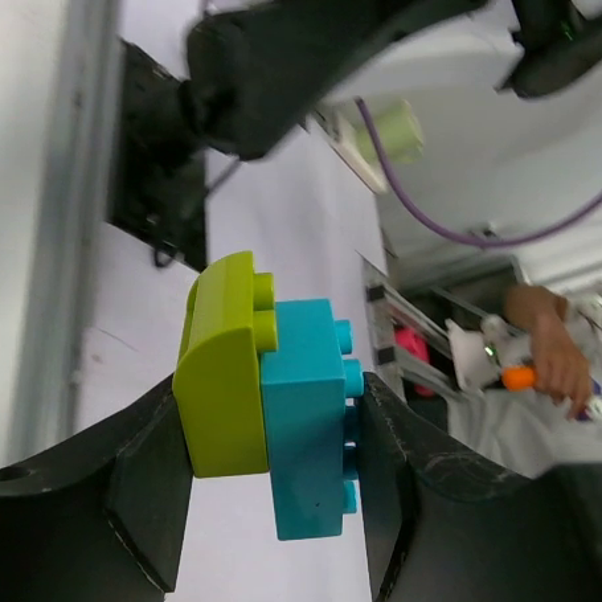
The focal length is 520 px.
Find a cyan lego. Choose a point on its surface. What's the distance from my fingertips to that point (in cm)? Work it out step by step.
Where the fingertips would meet: pixel (276, 381), depth ≈ 14.9 cm
Cyan lego: pixel (310, 383), depth ≈ 11.6 cm
Ahead = object depth − fingertip depth = 11.6 − 14.9 = -3.3 cm
Right of the fingertips ≈ 0.9 cm
Down from the fingertips ≈ -0.3 cm
Distance = √(ahead² + right² + down²) = √((-3.3)² + 0.9² + (-0.3)²) = 3.4 cm
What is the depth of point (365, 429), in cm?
11.8
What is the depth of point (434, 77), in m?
0.42
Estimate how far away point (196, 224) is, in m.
0.51
